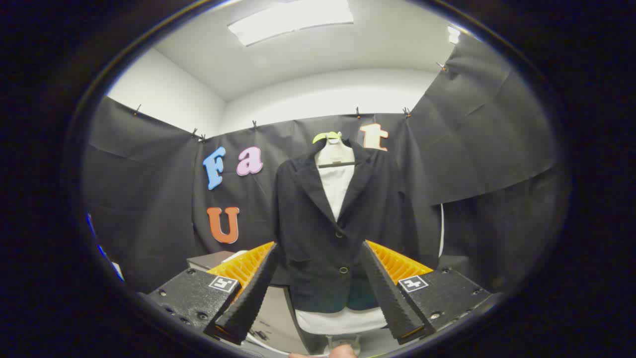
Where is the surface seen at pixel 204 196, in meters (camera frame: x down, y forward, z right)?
(0.126, 0.928, -0.855)

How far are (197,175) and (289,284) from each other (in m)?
1.091

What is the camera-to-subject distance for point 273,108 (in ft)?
4.026

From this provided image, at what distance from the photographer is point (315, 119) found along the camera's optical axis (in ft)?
3.509

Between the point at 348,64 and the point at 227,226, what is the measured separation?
2.014m

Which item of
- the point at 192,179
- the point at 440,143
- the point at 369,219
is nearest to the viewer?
the point at 369,219

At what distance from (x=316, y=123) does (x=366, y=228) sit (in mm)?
912

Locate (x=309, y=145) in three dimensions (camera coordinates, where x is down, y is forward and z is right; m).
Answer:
(-0.264, 1.013, -0.082)

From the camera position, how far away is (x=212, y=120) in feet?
3.937

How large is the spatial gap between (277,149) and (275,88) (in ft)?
3.008

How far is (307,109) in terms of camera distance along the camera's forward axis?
3.813 ft

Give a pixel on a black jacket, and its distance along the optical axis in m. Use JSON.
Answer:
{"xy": [328, 223], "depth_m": 0.424}

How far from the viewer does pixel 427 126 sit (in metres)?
0.776

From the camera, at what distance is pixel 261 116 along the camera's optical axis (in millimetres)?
1221

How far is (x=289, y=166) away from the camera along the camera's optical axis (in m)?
0.524

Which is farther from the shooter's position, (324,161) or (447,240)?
(447,240)

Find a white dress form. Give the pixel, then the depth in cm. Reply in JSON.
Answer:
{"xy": [337, 184], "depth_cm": 48.2}

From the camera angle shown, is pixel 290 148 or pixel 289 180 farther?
pixel 290 148

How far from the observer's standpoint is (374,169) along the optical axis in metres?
0.473

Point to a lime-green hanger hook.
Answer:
(325, 135)
